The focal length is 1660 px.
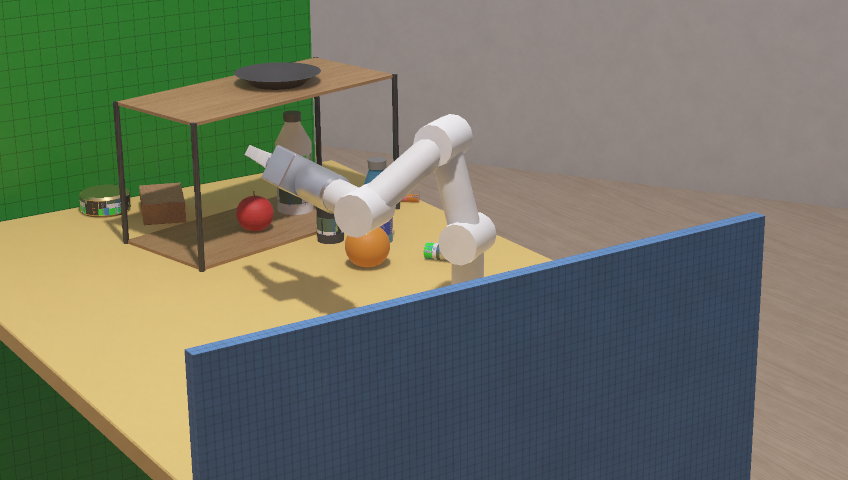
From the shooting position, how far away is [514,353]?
6.537 feet

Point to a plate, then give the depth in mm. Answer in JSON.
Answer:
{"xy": [277, 75], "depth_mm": 2736}

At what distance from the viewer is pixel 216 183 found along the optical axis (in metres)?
2.98

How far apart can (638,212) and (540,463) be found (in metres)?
3.26

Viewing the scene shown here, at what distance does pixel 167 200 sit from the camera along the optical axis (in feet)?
9.08

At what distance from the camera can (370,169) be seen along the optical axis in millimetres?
2622

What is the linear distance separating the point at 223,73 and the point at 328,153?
2913 millimetres

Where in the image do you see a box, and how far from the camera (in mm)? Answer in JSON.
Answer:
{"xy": [162, 203], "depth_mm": 2754}

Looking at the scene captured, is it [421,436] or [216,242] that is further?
[216,242]

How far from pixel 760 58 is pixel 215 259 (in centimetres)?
306.9

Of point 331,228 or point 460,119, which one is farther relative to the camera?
point 331,228

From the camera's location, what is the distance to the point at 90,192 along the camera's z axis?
2.82 m

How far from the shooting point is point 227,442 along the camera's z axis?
180.0 cm

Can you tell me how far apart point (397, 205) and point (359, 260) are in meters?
0.32

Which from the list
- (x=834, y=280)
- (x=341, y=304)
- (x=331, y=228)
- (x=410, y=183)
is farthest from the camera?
(x=834, y=280)

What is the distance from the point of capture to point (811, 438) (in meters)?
3.70

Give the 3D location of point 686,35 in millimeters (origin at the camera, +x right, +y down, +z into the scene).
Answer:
(844, -658, 5329)

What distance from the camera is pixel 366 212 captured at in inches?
85.71

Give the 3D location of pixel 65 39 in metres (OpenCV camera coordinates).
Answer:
(-0.618, -0.346, 2.855)
